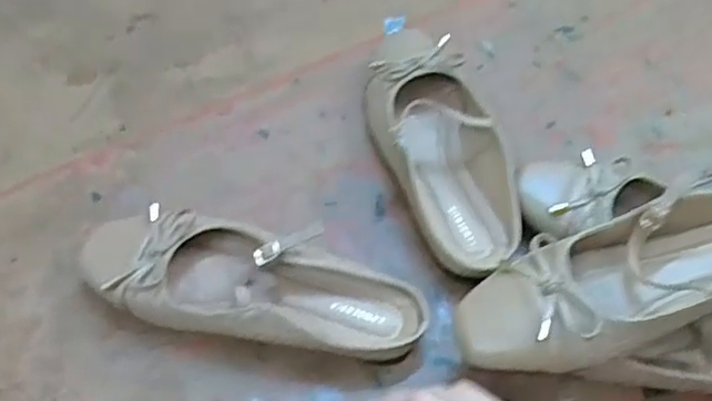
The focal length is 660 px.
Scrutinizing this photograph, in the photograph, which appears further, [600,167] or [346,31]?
[346,31]

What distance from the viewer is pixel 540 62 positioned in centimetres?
62.5

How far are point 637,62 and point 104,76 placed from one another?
0.51m

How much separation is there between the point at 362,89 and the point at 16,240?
30.3 cm

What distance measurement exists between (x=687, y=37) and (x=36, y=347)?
2.075ft

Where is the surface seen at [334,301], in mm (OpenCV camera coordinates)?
(-15, 71, 462)

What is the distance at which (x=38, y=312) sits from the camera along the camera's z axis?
47.2 cm

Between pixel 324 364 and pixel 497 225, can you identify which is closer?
pixel 324 364

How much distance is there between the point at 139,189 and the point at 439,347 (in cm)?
27.4

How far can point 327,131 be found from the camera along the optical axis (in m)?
0.56

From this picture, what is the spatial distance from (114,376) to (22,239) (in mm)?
138

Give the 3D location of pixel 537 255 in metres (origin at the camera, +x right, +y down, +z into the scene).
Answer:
(0.113, 0.034, 0.410)

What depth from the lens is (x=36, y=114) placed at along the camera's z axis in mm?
588

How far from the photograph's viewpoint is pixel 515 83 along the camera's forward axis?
605 millimetres

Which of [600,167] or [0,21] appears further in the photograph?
[0,21]

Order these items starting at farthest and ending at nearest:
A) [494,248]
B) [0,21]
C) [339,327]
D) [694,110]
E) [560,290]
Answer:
1. [0,21]
2. [694,110]
3. [494,248]
4. [339,327]
5. [560,290]

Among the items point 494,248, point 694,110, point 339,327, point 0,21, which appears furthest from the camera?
point 0,21

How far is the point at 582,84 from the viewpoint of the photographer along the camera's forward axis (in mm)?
615

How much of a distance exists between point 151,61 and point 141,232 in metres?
0.23

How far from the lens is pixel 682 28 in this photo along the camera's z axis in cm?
65.0

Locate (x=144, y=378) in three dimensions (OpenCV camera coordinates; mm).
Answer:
(-143, 120, 445)

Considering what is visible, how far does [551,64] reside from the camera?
2.048 feet

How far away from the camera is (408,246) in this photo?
1.649 feet
